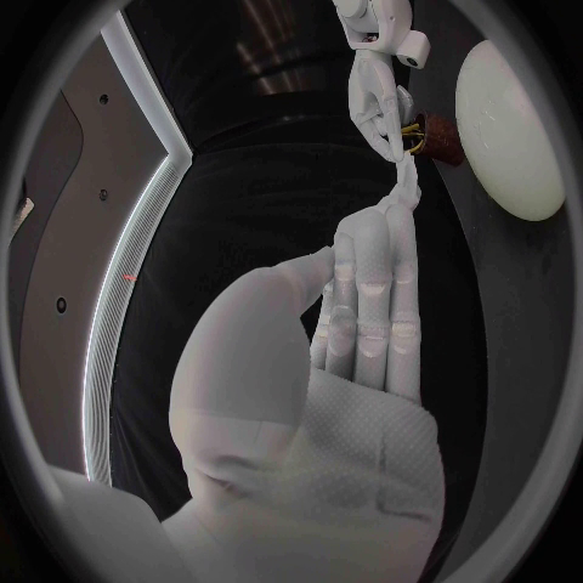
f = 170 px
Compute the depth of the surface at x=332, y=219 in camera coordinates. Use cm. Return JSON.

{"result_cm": 67.5}

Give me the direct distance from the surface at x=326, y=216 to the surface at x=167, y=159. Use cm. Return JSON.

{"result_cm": 125.9}

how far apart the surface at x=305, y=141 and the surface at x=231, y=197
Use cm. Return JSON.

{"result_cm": 54.2}

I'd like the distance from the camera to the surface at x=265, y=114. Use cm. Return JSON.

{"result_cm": 88.7}

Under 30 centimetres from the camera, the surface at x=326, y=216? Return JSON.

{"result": false}

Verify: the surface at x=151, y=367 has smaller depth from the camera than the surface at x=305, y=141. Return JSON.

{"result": true}

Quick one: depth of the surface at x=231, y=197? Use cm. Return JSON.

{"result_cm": 83.8}

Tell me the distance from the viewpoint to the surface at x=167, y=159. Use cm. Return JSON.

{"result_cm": 89.0}

